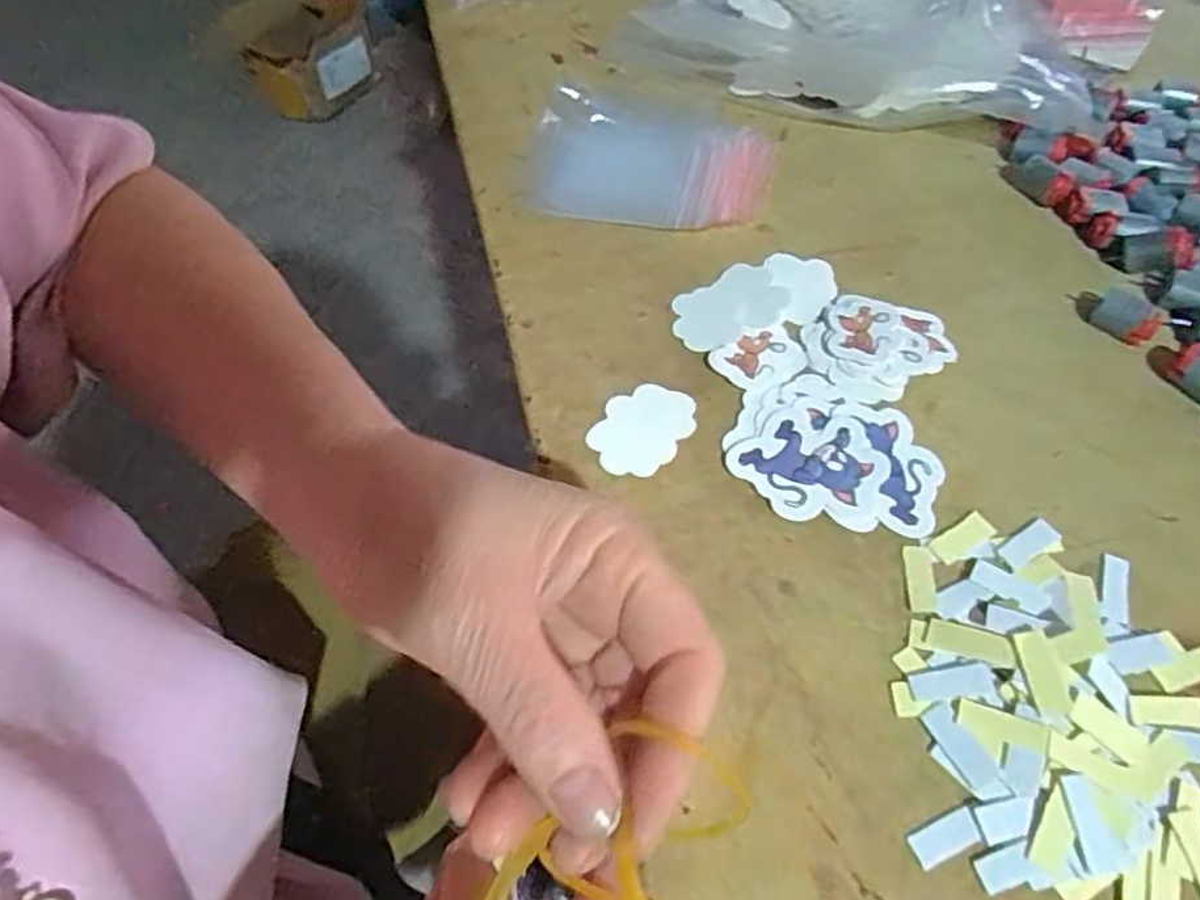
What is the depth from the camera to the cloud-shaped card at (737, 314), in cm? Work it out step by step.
Opposite edges: (671, 331), (785, 289)
Real size across the view ≈ 5.8 cm
Size in the image = √((785 − 671)² + (331 − 289)²) = 121 px
Focal length ≈ 770 px
Depth = focal length × real size / size in the image = 770 × 5.8 / 121 = 36.9 cm
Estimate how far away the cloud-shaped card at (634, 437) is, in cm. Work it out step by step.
Opposite edges: (587, 431), (695, 430)
Real size across the view ≈ 4.7 cm
Size in the image = √((695 − 587)² + (431 − 430)²) = 108 px
Depth = focal length × real size / size in the image = 770 × 4.7 / 108 = 33.5 cm
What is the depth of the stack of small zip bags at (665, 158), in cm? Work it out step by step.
Opposite edges: (531, 144), (764, 189)
Real size across the view ≈ 13.2 cm
Size in the image = √((764 − 531)² + (189 − 144)²) = 237 px
Depth = focal length × real size / size in the image = 770 × 13.2 / 237 = 42.9 cm
